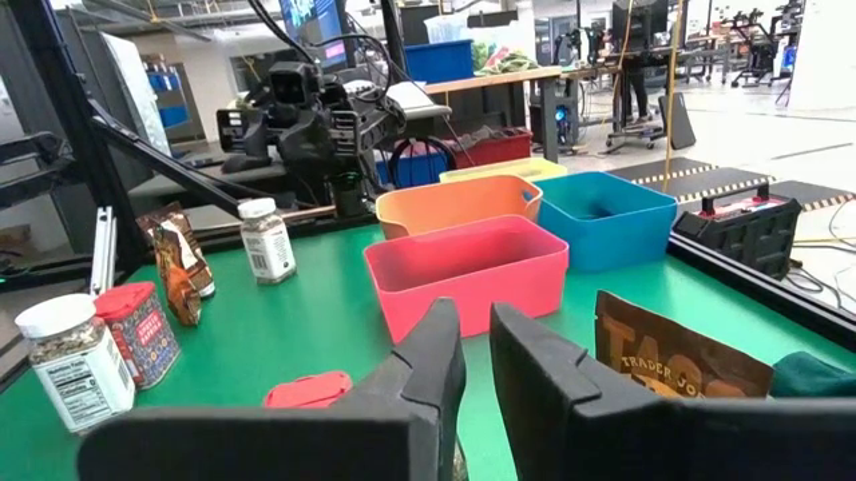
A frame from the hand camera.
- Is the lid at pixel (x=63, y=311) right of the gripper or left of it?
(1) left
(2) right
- 1
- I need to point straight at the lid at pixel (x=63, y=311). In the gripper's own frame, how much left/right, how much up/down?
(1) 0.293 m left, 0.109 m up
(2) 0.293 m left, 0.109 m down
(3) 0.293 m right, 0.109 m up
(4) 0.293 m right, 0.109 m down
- 2
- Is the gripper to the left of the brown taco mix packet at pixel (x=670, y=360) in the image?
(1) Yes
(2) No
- 1
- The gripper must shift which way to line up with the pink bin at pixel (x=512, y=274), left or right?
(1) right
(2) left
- 1
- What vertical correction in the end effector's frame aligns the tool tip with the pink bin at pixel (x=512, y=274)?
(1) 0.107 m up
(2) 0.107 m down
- 2
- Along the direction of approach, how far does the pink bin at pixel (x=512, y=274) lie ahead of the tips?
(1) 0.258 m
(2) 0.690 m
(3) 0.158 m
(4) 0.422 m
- 1
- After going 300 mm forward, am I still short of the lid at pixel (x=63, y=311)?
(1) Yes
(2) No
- 2
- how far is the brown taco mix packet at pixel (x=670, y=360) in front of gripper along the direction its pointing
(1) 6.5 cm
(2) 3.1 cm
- 1
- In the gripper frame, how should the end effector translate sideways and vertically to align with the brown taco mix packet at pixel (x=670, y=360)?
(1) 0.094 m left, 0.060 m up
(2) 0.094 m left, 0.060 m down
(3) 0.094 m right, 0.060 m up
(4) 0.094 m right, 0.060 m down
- 4
